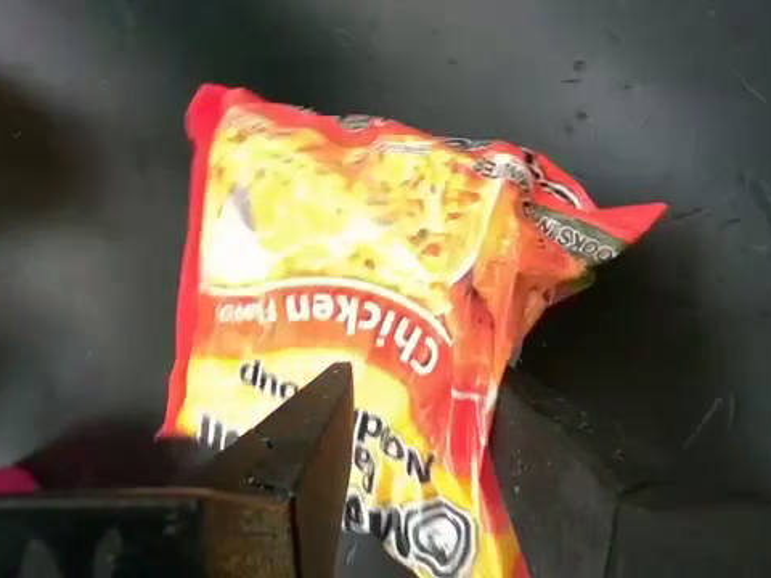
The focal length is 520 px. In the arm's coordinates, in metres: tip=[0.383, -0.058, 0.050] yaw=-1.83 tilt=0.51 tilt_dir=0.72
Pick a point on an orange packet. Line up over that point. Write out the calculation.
Orange packet: at (415, 480)
Going straight down, the gripper lands at: (420, 384)
Error right in the picture ≈ 0.000 m
Error up in the picture ≈ -0.020 m
Picture right, in the arm's axes = (cos(yaw), sin(yaw)) = (cos(-1.83), sin(-1.83)) = (-0.256, -0.967)
Picture up, in the arm's axes = (-sin(yaw), cos(yaw)) = (0.967, -0.256)
Move = error right * picture right + error up * picture up = 0.000 * (-0.256, -0.967) + (-0.020) * (0.967, -0.256) = (-0.019, 0.005) m
Goal = tip + move = (0.383, -0.058) + (-0.019, 0.005) = (0.364, -0.053) m
Length of the move = sqrt((-0.019)^2 + 0.005^2) = 0.01965 m
Lined up to begin with (within 0.02 m)? 0.01965 < 0.02, so yes
